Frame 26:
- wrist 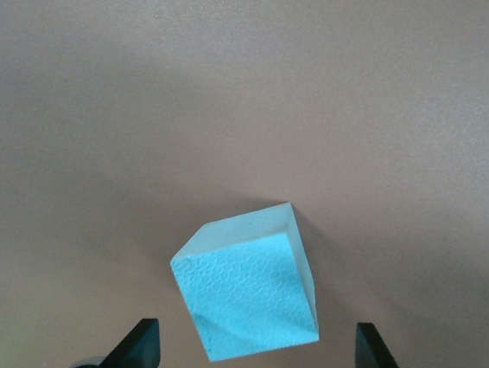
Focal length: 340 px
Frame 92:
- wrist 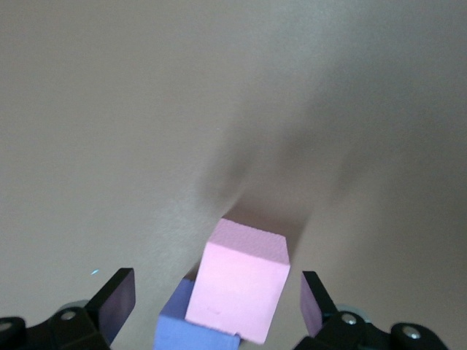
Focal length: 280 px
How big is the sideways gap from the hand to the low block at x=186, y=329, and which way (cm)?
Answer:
2.6 centimeters to the left, more or less.
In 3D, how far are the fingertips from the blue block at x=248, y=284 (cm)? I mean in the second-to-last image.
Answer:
Around 3.3 centimeters, I'd say.
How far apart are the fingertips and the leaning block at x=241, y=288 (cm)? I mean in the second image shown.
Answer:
Around 3.9 centimeters, I'd say.
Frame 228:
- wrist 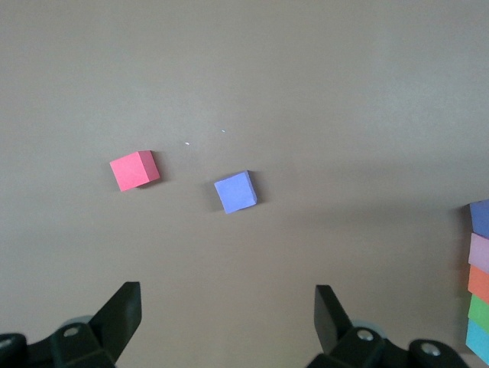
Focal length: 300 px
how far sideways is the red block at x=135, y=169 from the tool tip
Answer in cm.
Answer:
19.8 centimeters to the left.
